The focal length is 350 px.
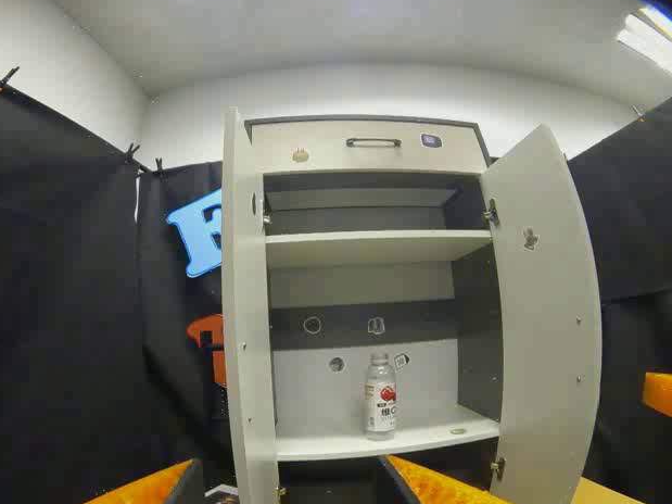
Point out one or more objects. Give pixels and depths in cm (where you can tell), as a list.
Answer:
- open cabinet [371,140]: 65.4 cm
- small clear bottle [381,395]

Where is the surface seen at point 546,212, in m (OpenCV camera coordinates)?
(0.325, -0.084, 0.471)

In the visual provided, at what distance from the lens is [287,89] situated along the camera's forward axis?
170.3 cm

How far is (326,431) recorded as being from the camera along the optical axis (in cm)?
64.3

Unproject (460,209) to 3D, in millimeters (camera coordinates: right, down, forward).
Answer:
(291, -122, 783)

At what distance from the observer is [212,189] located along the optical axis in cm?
120.0

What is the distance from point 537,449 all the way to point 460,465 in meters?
0.354

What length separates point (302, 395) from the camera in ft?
2.505

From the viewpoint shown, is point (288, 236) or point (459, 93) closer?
point (288, 236)

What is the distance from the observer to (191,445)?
3.222 ft

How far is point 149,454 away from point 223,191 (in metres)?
1.088

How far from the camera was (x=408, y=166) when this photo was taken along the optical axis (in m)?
0.655

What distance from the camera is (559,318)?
1.433 ft

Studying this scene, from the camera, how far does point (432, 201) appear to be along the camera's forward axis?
85.3 cm

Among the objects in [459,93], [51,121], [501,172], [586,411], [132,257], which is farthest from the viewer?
[459,93]

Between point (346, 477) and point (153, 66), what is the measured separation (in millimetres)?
2226

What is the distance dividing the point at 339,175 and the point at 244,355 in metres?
0.439

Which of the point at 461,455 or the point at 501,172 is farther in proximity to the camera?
the point at 461,455
